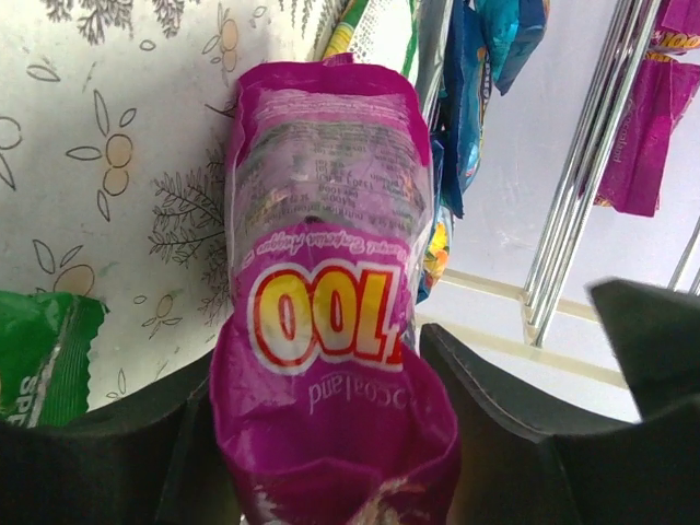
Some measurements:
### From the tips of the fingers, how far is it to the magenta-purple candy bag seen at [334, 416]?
about 2.6 in

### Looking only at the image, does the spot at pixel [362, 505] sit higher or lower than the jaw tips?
lower

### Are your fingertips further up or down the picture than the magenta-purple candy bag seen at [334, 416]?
up

